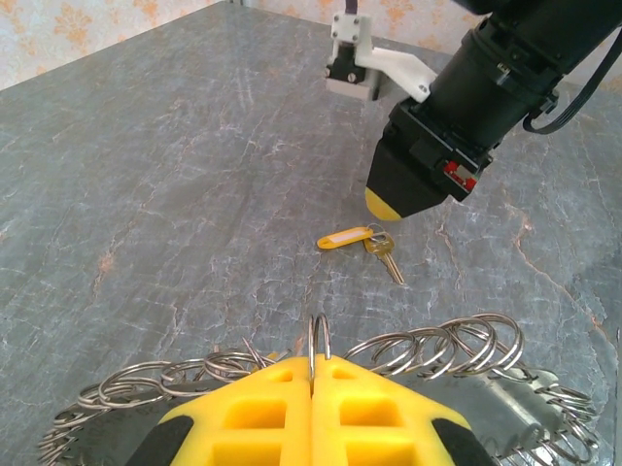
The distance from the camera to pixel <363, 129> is 0.442 m.
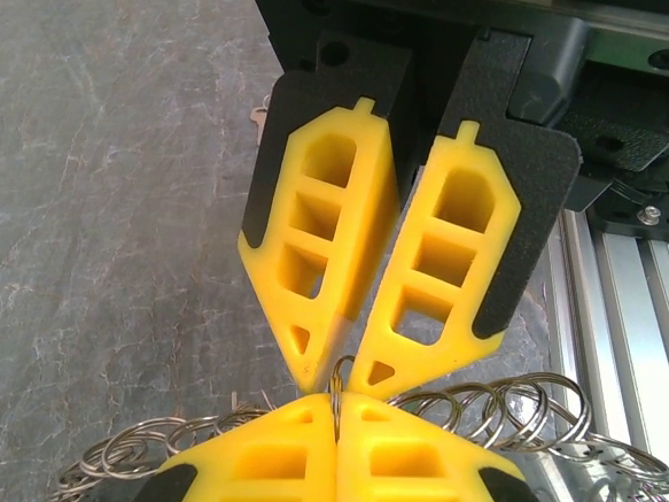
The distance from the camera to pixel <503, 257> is 0.084 m.
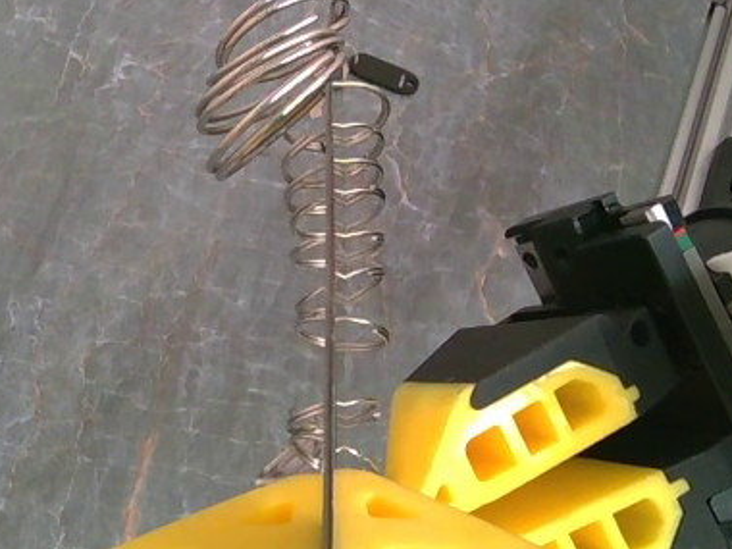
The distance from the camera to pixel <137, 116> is 0.438 m.
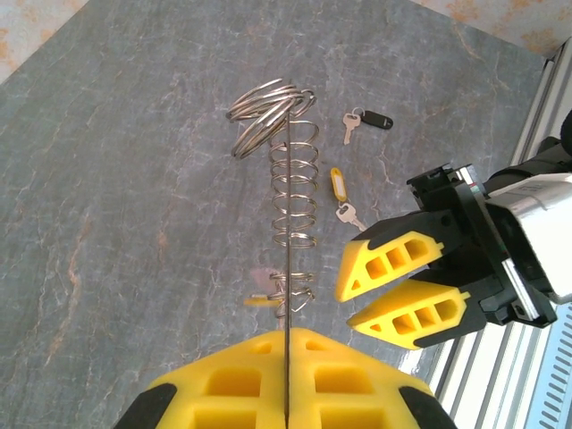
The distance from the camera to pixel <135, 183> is 0.470 m.
